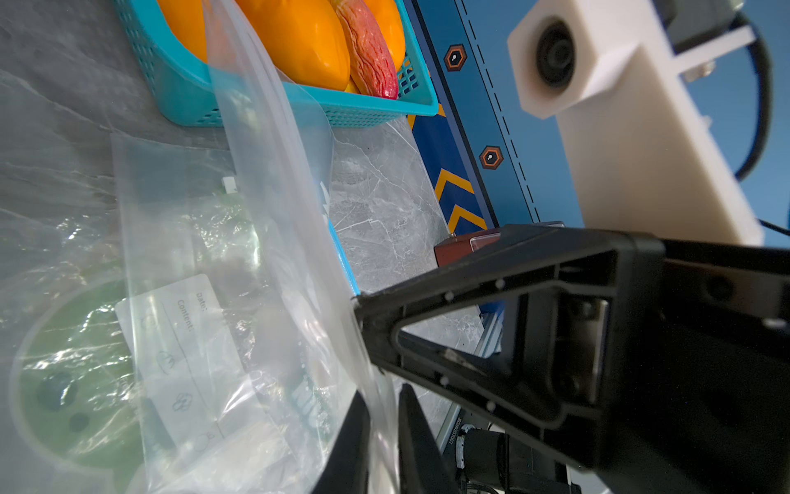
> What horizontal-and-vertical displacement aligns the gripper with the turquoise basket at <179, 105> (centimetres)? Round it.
left 15 centimeters, then up 8 centimeters
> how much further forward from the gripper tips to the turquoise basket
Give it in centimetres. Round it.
15 centimeters
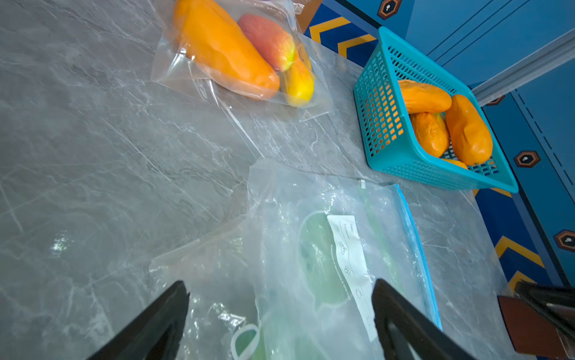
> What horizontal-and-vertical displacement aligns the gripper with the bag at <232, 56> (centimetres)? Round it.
left 6 centimeters, then up 10 centimeters
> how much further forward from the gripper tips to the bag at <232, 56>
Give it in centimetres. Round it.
22 centimeters
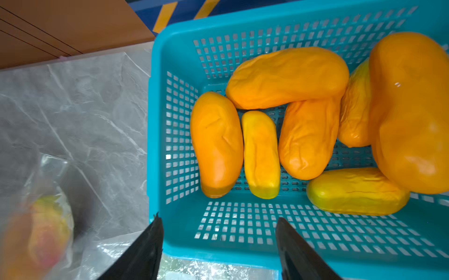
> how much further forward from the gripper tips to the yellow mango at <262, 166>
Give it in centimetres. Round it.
12 centimeters
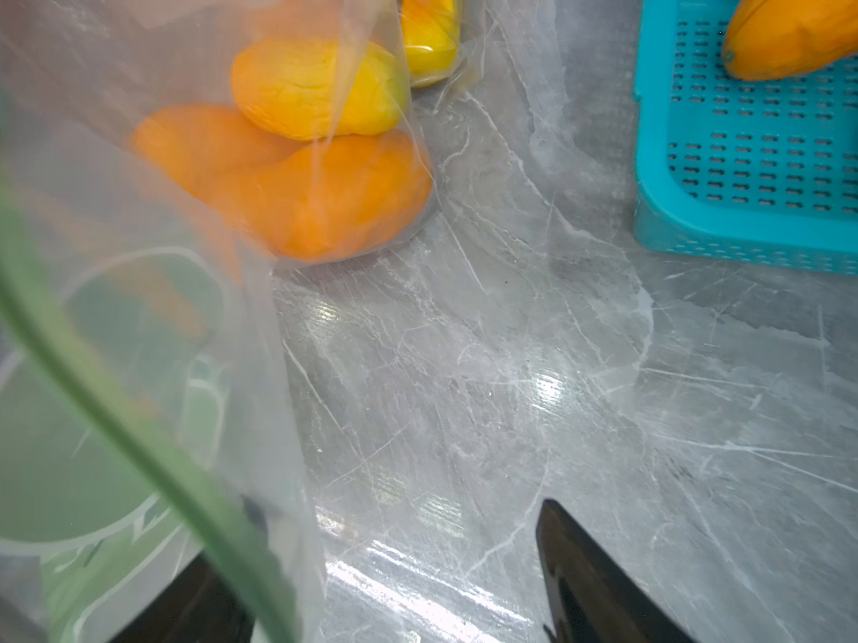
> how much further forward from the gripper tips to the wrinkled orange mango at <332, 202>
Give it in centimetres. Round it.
17 centimeters
